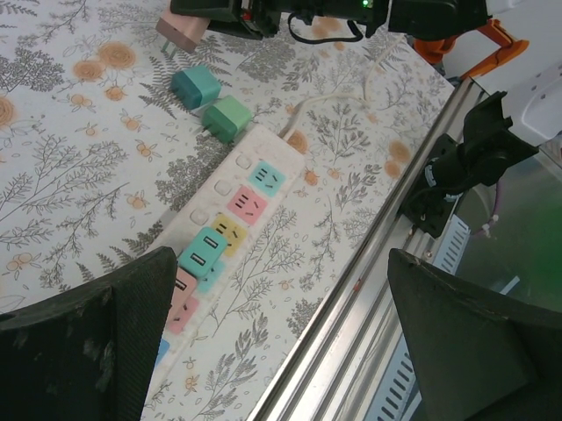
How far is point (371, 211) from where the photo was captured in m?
0.461

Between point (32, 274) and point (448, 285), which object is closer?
point (448, 285)

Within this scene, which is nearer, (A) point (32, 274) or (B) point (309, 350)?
(A) point (32, 274)

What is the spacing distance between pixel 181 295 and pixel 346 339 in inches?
8.12

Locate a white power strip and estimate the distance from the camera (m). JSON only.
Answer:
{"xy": [237, 203], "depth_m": 0.358}

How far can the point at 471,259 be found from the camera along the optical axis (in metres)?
0.499

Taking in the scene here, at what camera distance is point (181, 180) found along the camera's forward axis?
1.237 feet

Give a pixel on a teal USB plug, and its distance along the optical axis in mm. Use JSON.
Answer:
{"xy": [204, 252], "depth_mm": 277}

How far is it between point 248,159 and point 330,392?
0.853 feet

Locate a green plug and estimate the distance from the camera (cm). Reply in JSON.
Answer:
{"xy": [227, 118], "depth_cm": 39.9}

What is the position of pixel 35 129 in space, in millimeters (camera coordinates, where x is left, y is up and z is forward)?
(241, 82, 339)

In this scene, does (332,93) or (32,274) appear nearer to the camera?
(32,274)

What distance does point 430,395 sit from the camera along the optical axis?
10.4 cm

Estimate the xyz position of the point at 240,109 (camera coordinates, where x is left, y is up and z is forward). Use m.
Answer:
(0.045, 0.123, 0.412)

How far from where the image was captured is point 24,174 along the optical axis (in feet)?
1.048

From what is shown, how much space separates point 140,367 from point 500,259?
0.563 metres

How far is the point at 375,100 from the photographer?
1.823 ft

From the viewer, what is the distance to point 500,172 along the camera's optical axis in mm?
426

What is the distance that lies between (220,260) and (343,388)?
187 mm

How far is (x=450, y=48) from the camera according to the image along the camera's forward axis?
68.3cm

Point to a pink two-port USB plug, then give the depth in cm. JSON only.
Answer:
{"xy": [182, 32], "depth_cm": 36.5}
